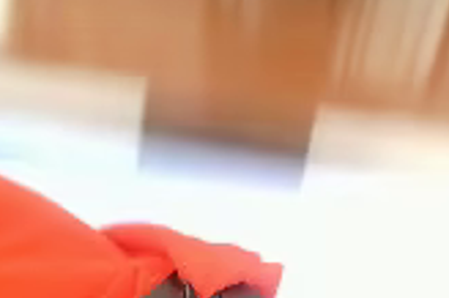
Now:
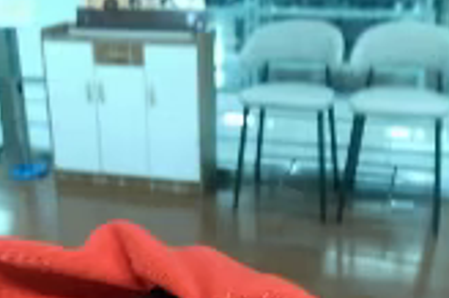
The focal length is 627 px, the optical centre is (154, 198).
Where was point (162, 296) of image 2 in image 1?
on the gripper
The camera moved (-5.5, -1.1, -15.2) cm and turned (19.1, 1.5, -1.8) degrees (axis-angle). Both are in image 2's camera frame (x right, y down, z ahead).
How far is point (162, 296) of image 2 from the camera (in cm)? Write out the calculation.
Match in image 1: it moves with the camera, so can't triangulate
Depth ≈ 14.3 cm
